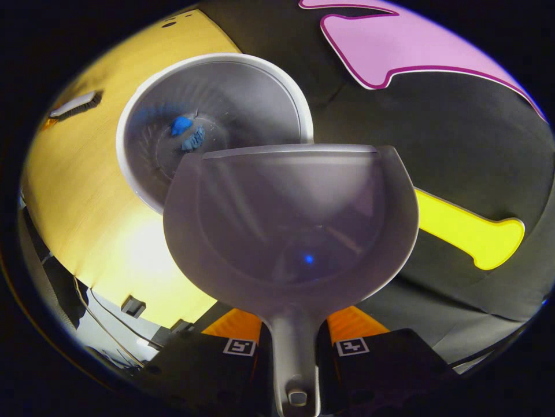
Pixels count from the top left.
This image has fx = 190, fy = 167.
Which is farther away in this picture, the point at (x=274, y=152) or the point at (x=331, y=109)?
For the point at (x=274, y=152) versus the point at (x=331, y=109), the deeper object is the point at (x=331, y=109).
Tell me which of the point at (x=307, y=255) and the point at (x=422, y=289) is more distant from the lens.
Between the point at (x=422, y=289) and the point at (x=307, y=255), the one that lies farther from the camera is the point at (x=422, y=289).
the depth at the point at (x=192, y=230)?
The depth of the point at (x=192, y=230) is 146 mm.
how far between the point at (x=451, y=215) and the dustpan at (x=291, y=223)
The actual distance between the point at (x=451, y=215) and the dustpan at (x=291, y=223) is close to 236 mm.
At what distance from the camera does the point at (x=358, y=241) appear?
From where the picture was taken, the point at (x=358, y=241) is about 147 mm away.
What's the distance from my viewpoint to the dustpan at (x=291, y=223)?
Along the camera's viewing axis, the dustpan at (x=291, y=223) is 164 mm out.
